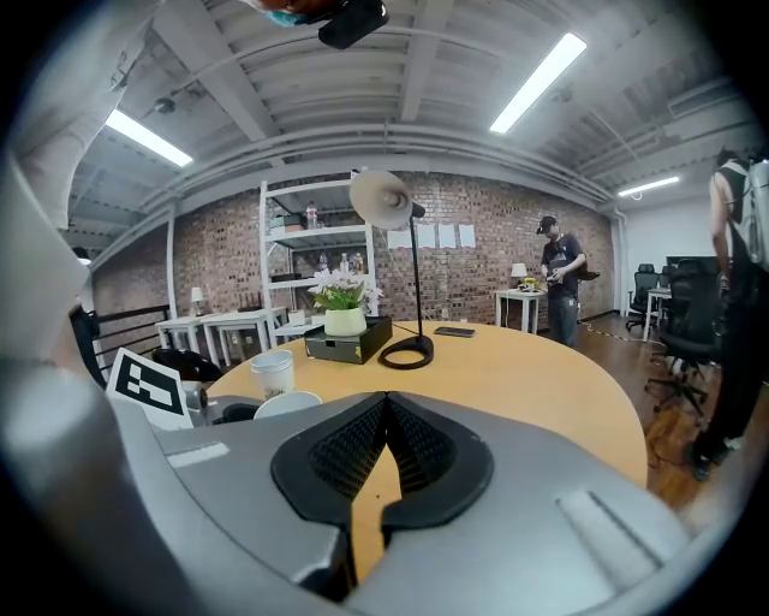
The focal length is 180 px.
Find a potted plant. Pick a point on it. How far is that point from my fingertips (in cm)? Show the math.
Where the fingertips would meet: pixel (375, 389), depth: about 10.7 cm
Potted plant: pixel (338, 294), depth: about 50.0 cm
Forward = object depth - fingertip depth = 50.0 - 10.7 = 39.3 cm
Right of the fingertips: about -13.0 cm
Down from the fingertips: about -8.1 cm
Straight-line distance = sqrt(forward^2 + right^2 + down^2) = sqrt(39.3^2 + (-13.0)^2 + (-8.1)^2) = 42.2 cm
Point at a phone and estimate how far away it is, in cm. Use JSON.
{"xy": [458, 332], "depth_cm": 65.0}
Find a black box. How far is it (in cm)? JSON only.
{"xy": [356, 349], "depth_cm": 45.5}
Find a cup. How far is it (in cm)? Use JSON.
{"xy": [273, 368], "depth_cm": 25.5}
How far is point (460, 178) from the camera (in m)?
2.02
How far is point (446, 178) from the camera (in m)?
2.01
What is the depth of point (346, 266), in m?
1.54
